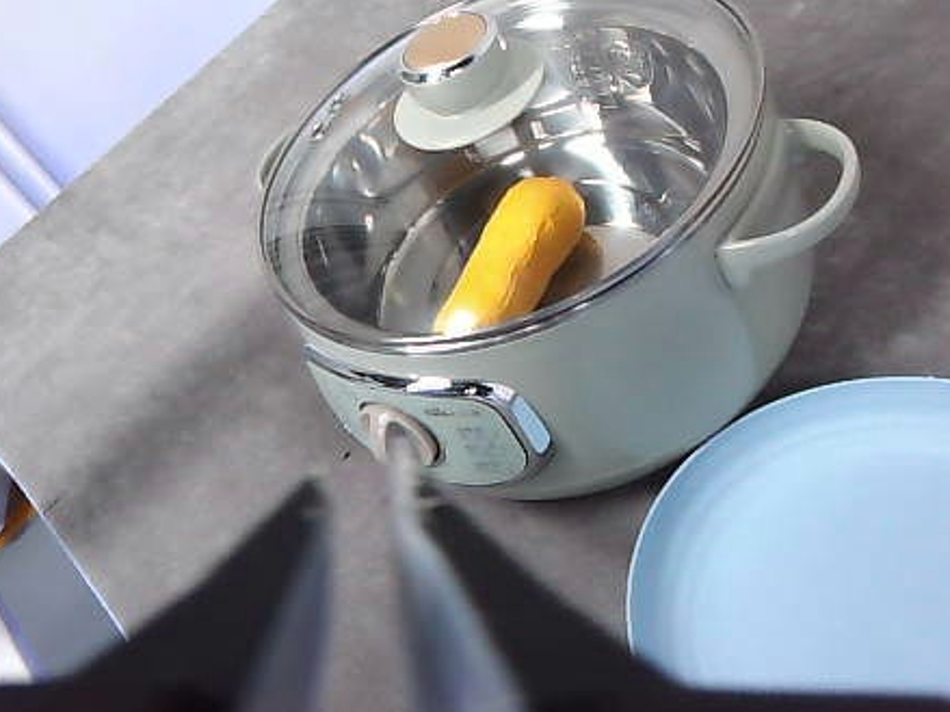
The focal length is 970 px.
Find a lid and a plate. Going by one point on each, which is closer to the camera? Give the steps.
Lid: pixel (613, 83), depth ≈ 46.5 cm
Plate: pixel (849, 542), depth ≈ 38.8 cm
Comparison: 38.8 < 46.5
Closer to the camera: plate
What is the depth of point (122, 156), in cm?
88.8
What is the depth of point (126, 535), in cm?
57.9
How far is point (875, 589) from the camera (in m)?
0.372
